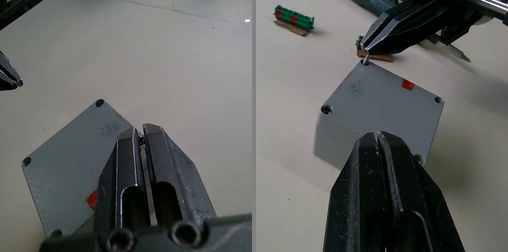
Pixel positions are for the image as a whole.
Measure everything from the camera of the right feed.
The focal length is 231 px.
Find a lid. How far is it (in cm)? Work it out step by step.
Location: (383, 100)
Edge pixels: (334, 92), (437, 123)
Apparent size = √((437 − 334)² + (123 − 92)²) = 108 px
True size ≈ 7.8 cm
Distance from the camera = focal length × true size / apparent size = 231 × 7.8 / 108 = 16.7 cm
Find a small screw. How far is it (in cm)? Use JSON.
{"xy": [367, 58], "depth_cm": 18.4}
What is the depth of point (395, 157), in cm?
7.1
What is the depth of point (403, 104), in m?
0.170
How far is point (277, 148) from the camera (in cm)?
19.0
